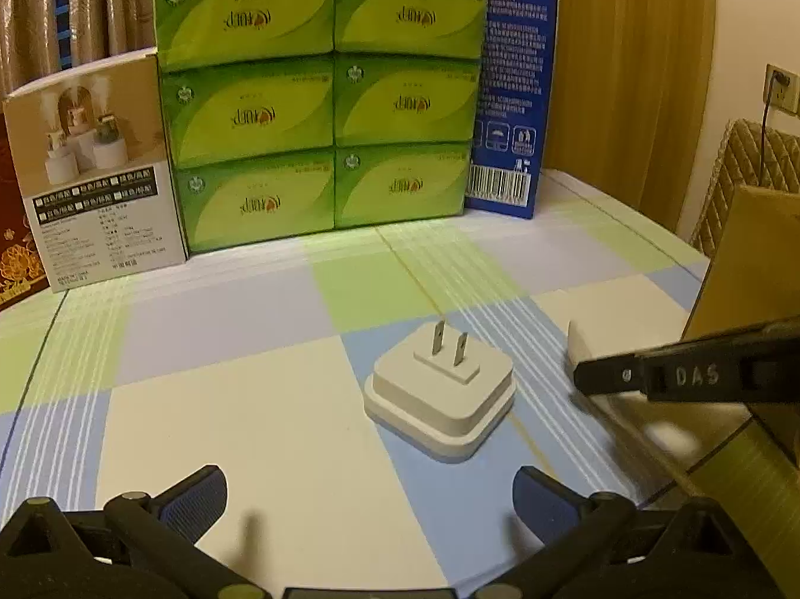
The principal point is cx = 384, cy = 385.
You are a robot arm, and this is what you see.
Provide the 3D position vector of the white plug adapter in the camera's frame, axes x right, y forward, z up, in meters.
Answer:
(0.033, 0.201, -0.012)
